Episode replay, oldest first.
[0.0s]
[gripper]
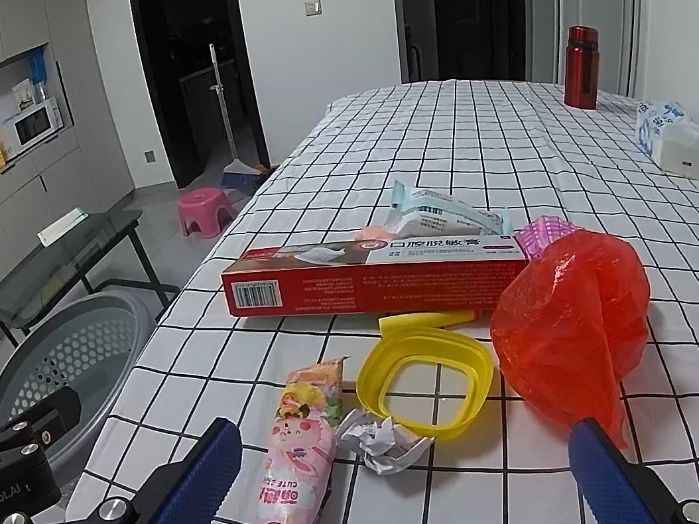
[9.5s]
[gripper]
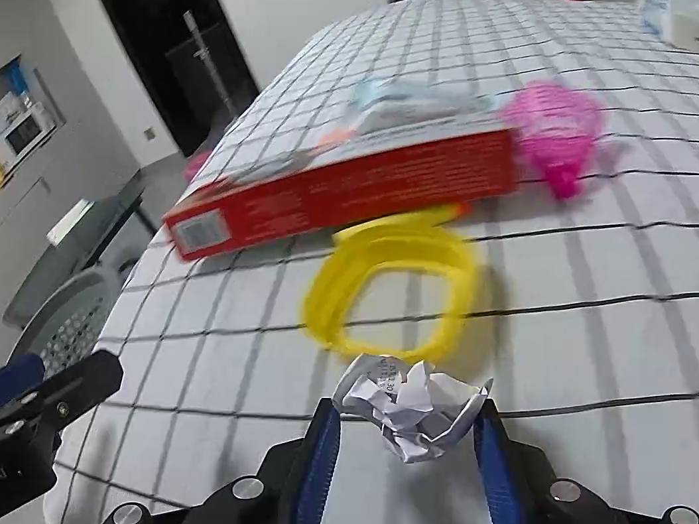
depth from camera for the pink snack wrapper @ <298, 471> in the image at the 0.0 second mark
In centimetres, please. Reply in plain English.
Estimated at 18.5 cm.
